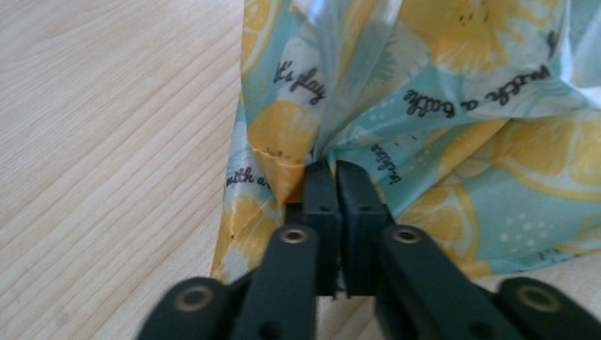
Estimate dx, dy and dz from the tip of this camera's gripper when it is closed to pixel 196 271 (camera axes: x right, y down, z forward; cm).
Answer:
(-4.8, 3.0, 0.0)

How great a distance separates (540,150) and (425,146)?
41mm

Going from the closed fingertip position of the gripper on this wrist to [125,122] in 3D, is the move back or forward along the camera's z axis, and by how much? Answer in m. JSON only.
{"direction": "forward", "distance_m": 0.043}

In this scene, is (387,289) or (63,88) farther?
(63,88)

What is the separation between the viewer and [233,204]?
98 millimetres

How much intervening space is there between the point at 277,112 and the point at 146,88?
4.46 inches

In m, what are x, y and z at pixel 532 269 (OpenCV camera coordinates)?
(0.068, 0.029, 0.090)

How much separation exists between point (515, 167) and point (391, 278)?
0.058 m

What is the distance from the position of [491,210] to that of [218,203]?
0.099 meters

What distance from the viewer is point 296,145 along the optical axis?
0.288 ft

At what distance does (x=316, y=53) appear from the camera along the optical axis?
7.7cm

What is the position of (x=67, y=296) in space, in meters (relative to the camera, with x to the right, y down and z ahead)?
(-0.094, 0.051, 0.123)

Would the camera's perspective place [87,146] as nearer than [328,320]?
No

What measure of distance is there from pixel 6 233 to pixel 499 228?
20.1 centimetres

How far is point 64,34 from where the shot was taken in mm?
196

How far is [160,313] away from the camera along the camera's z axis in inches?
2.09

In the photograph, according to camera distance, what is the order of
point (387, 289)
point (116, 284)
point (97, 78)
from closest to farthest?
point (387, 289) → point (116, 284) → point (97, 78)

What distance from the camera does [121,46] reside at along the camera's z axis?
0.598 feet

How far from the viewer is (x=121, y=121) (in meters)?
0.157

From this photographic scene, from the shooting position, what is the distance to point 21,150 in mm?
160

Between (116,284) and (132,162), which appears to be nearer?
(116,284)

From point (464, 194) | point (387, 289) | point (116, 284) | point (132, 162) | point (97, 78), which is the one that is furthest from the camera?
point (97, 78)

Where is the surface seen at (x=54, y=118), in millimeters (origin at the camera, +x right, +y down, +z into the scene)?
(-134, -28, 166)

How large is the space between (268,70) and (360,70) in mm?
31

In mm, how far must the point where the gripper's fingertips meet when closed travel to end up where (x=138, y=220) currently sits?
83

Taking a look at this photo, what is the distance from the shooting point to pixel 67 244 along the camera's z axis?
0.436ft

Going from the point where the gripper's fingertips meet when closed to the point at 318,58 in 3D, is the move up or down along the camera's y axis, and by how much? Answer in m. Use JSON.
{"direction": "up", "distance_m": 0.036}
